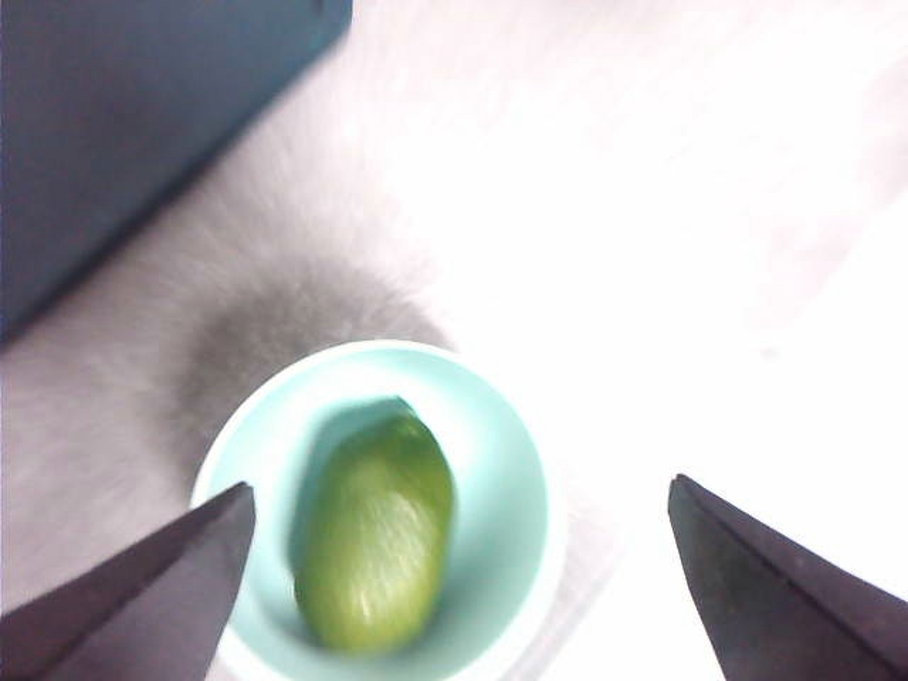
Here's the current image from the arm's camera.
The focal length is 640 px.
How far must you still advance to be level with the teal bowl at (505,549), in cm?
8.9
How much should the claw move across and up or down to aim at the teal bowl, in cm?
right by 1.4 / down by 8.3
